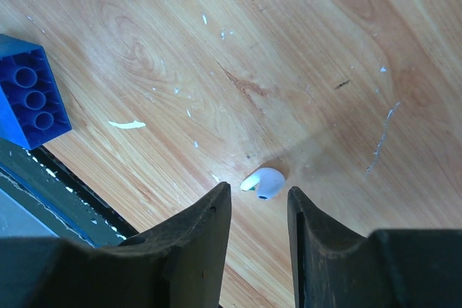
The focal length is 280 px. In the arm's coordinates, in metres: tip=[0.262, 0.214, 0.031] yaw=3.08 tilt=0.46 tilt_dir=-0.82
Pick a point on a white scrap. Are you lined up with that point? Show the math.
White scrap: pixel (137, 124)
Where the gripper would land: (267, 174)
Error right in the picture: about -0.095 m
Error up in the picture: about 0.014 m
Picture right, in the arm's axes = (cos(yaw), sin(yaw)) = (cos(3.08), sin(3.08)) = (-0.998, 0.062)
Picture up, in the arm's axes = (-sin(yaw), cos(yaw)) = (-0.062, -0.998)
Move = error right * picture right + error up * picture up = -0.095 * (-0.998, 0.062) + 0.014 * (-0.062, -0.998) = (0.094, -0.020) m
New position = tip + move = (0.262, 0.214) + (0.094, -0.020) = (0.356, 0.194) m
Length of the move = sqrt(0.094^2 + (-0.020)^2) = 0.096 m
Lined up (within 0.02 m)? 0.096 >= 0.02, so no
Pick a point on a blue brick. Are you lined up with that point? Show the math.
Blue brick: pixel (31, 114)
Where the gripper would land: (267, 174)
Error right in the picture: about -0.166 m
Error up in the picture: about 0.020 m
Picture right, in the arm's axes = (cos(yaw), sin(yaw)) = (cos(3.08), sin(3.08)) = (-0.998, 0.062)
Picture up, in the arm's axes = (-sin(yaw), cos(yaw)) = (-0.062, -0.998)
Move = error right * picture right + error up * picture up = -0.166 * (-0.998, 0.062) + 0.020 * (-0.062, -0.998) = (0.164, -0.030) m
New position = tip + move = (0.262, 0.214) + (0.164, -0.030) = (0.426, 0.184) m
Length of the move = sqrt(0.164^2 + (-0.030)^2) = 0.167 m
Lined up (within 0.02 m)? 0.167 >= 0.02, so no
